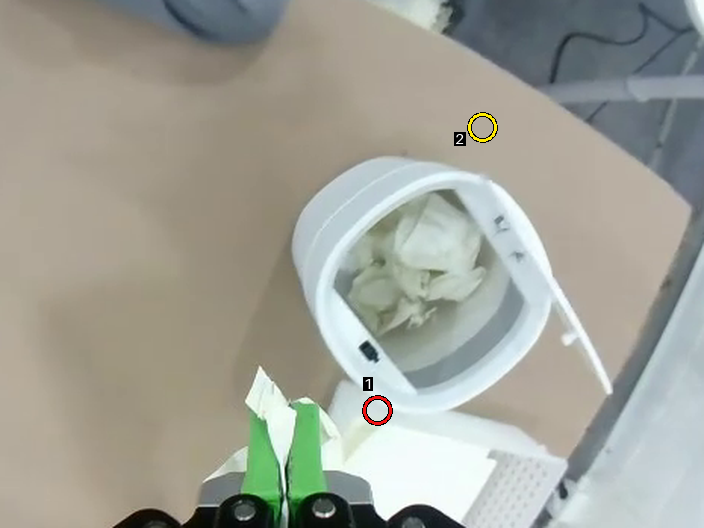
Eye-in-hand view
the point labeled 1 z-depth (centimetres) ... 40.8
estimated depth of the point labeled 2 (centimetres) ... 42.2
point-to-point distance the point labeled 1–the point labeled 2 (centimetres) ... 23.6
